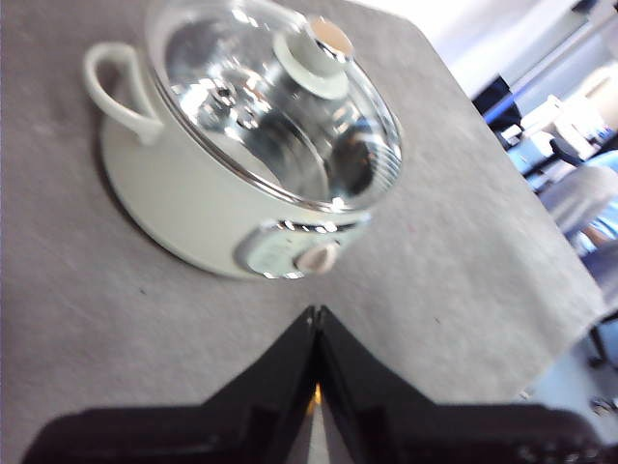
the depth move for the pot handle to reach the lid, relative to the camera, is farther
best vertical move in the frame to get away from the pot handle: down
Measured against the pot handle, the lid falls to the right in the image.
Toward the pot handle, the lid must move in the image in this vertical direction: up.
